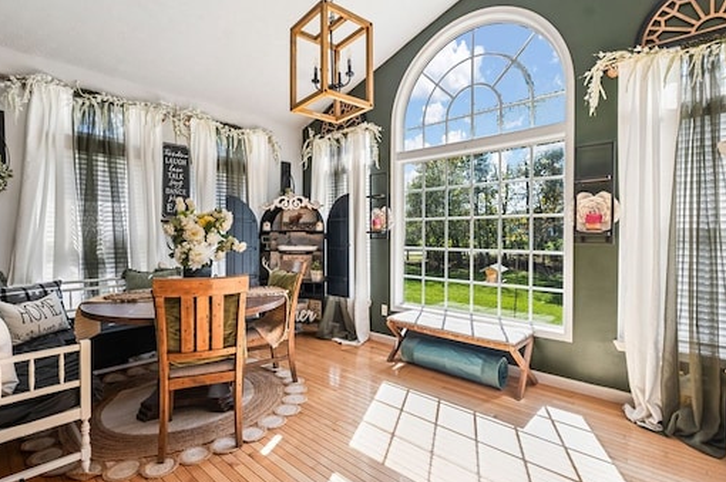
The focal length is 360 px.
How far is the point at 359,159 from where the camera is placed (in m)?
4.17

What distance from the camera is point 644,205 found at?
2501mm

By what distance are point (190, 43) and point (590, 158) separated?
3.52m

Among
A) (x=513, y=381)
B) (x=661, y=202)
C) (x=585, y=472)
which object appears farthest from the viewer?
(x=513, y=381)

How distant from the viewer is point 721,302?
224 cm

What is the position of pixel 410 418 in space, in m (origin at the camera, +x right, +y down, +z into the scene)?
(0.32, 1.20, 2.45)

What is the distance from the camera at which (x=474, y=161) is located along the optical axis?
355 cm

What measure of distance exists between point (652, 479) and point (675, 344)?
0.90m

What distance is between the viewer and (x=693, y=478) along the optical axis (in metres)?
1.88

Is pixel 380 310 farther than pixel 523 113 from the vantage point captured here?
Yes

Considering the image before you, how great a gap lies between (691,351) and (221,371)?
2867 mm

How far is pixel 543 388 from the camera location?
2947mm

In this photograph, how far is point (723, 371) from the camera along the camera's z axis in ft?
7.43

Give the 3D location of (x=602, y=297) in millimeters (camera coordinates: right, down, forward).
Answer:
(1792, 428, 2763)

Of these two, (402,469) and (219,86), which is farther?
(219,86)

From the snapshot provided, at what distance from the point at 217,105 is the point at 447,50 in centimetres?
262

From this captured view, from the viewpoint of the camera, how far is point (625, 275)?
257cm

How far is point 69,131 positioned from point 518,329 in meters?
4.33

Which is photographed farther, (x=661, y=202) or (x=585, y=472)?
(x=661, y=202)

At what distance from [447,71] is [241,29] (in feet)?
6.61

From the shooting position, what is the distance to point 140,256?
3.60 metres

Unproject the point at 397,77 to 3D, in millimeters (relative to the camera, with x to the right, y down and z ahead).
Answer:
(378, -1807, 4052)

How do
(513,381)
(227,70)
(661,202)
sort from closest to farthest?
(661,202) < (513,381) < (227,70)
